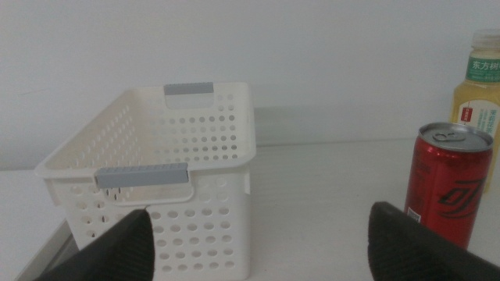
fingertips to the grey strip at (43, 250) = 39.0 centimetres.
